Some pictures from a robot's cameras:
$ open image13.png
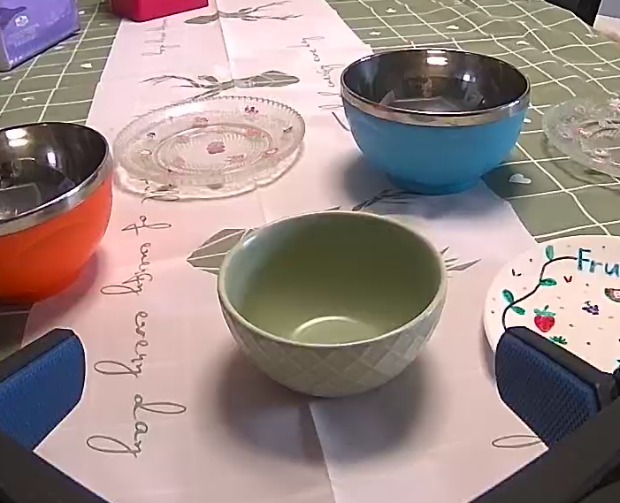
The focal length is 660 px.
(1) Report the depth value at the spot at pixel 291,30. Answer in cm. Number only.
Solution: 77.7
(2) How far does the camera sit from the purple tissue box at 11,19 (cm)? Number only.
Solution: 71.5
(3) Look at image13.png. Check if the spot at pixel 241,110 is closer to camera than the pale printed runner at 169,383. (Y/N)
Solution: N
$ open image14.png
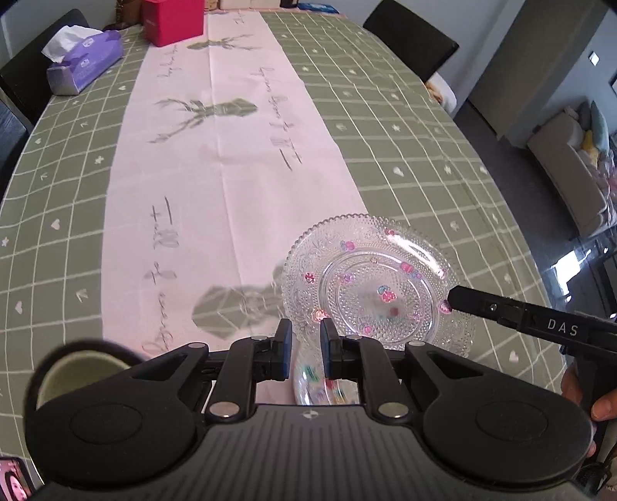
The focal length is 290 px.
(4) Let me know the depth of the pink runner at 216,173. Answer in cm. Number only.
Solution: 31.0
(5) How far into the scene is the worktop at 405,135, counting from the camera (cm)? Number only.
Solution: 41.9
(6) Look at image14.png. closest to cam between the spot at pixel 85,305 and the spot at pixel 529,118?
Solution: spot at pixel 85,305
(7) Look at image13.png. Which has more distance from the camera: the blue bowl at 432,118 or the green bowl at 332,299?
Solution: blue bowl
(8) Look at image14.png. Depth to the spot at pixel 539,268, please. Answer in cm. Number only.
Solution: 139.5
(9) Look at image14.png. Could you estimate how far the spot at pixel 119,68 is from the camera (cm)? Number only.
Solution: 39.3
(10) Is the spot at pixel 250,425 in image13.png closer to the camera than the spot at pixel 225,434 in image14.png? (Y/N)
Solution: N
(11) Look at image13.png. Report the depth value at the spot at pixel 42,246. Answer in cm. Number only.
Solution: 32.1
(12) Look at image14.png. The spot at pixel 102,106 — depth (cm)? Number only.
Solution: 33.6
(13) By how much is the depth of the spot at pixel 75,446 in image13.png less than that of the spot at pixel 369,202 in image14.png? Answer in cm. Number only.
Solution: 6.0
